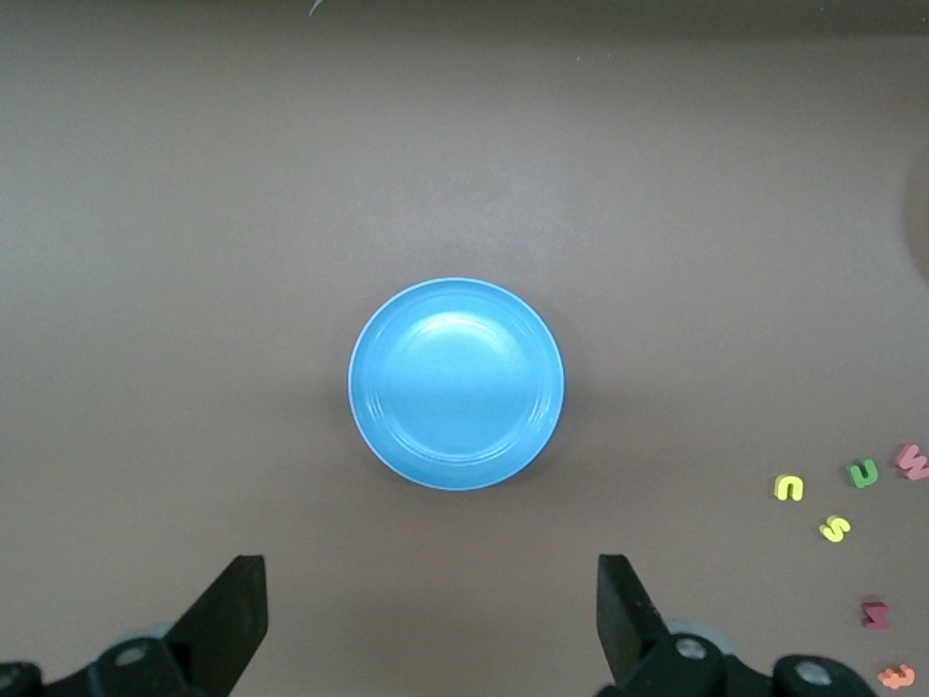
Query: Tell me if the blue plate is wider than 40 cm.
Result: No
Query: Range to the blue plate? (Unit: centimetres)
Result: 53.2 cm
